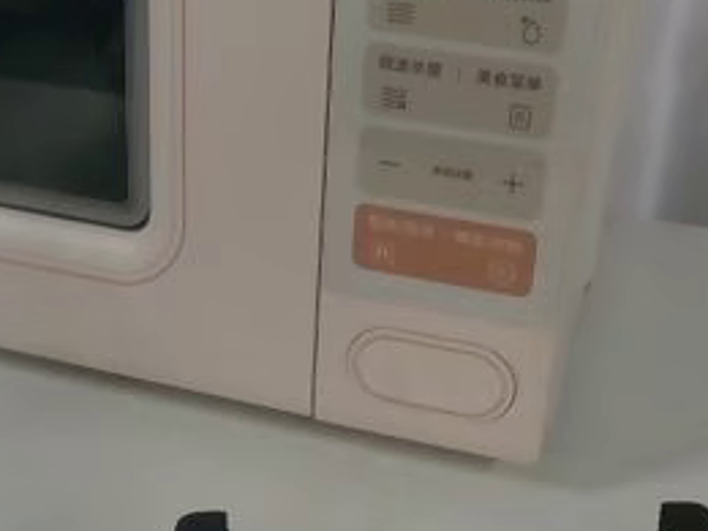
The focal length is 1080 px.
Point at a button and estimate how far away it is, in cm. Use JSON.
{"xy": [434, 374], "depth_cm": 35.9}
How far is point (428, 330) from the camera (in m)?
0.35
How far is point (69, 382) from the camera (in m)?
0.41
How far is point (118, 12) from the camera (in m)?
0.35
